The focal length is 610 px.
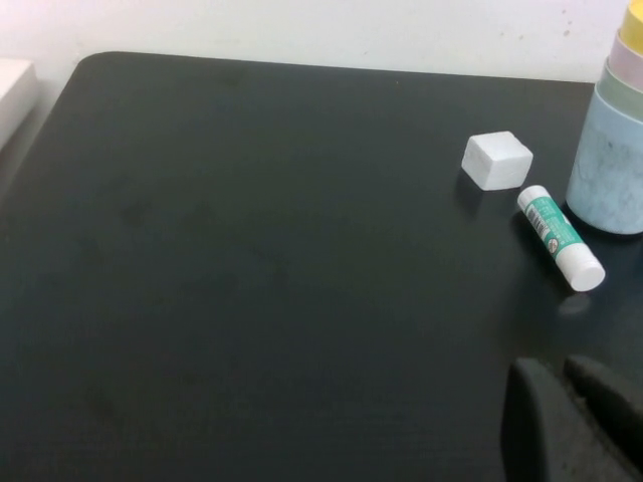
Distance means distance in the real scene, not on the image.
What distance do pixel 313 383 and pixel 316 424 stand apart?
0.074ft

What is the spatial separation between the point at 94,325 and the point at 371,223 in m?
0.18

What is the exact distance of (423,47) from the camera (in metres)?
0.60

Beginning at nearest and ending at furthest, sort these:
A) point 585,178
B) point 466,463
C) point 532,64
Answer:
1. point 466,463
2. point 585,178
3. point 532,64

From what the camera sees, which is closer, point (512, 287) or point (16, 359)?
point (16, 359)

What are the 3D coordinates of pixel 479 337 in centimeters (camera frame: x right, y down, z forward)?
(8.4, 4.9, 32.8)

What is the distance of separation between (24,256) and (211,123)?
0.626 feet

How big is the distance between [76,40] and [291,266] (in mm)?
363

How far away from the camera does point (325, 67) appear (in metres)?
0.59

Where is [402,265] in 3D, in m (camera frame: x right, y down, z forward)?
(0.048, 0.011, 0.369)

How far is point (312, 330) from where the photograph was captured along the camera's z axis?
0.32 metres

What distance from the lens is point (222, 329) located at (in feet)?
1.04

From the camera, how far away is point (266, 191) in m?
0.42

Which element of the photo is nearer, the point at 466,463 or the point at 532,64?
the point at 466,463

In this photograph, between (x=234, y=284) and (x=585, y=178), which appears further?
(x=585, y=178)

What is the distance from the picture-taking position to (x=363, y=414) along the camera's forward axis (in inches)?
11.16

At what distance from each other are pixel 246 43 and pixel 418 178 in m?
0.25

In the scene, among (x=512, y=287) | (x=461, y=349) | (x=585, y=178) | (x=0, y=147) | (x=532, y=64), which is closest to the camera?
(x=461, y=349)

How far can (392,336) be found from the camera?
323 mm

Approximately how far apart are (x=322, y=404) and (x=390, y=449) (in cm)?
3.7

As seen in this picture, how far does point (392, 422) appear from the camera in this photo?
282mm

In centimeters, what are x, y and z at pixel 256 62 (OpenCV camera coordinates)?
(-6.4, -17.6, 58.5)

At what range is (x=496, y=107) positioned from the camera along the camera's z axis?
1.823ft
